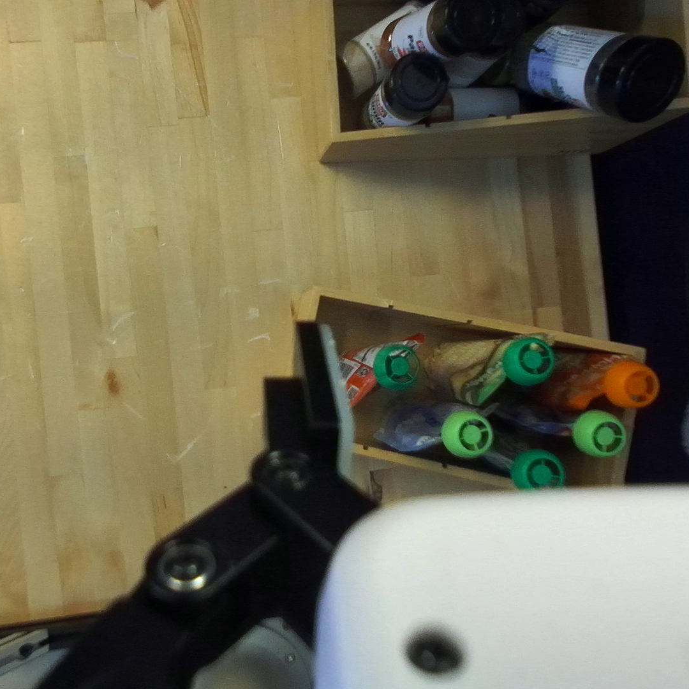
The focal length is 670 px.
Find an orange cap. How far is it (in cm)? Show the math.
Pixel: (631, 381)
Edges: (631, 360), (631, 407)
Apparent size = 407 - 360 = 47 px
True size ≈ 3.2 cm
Distance from the camera = focal length · true size / apparent size = 670 · 3.2 / 47 = 45.6 cm
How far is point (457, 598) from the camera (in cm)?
7.7
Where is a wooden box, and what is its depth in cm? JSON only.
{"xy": [571, 130], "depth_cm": 54.6}
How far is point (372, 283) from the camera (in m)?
0.611
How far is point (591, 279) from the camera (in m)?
0.629
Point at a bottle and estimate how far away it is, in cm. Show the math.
Pixel: (601, 70)
Edges: (510, 61), (682, 84)
Apparent size = √((682 - 510)² + (84 - 61)²) = 174 px
True size ≈ 13.1 cm
Distance from the camera = focal length · true size / apparent size = 670 · 13.1 / 174 = 50.4 cm
